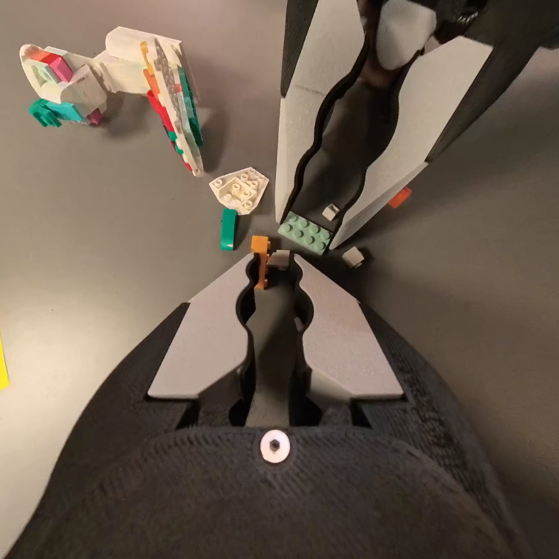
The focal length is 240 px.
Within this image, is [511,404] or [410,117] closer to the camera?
[410,117]

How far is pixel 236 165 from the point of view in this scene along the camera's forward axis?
16.8 cm

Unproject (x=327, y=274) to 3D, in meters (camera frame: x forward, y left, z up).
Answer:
(0.154, -0.030, 0.003)

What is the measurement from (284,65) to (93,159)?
0.463 feet

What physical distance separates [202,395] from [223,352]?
0.014 meters

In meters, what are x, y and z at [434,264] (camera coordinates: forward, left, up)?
(0.157, -0.100, 0.009)

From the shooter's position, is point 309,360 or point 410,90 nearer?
point 309,360

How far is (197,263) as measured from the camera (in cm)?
15.4

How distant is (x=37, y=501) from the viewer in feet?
0.413

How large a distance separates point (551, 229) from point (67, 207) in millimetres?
320

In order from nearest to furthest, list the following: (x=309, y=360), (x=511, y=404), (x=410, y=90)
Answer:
(x=309, y=360) → (x=410, y=90) → (x=511, y=404)

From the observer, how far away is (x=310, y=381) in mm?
71

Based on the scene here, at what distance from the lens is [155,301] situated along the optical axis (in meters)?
0.148

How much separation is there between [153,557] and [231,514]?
12mm

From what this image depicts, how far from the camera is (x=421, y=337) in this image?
0.484 feet

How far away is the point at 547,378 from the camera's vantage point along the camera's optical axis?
0.144 metres

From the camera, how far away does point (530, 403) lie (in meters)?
0.141

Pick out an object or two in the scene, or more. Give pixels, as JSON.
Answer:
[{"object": "orange brick", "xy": [261, 264]}]
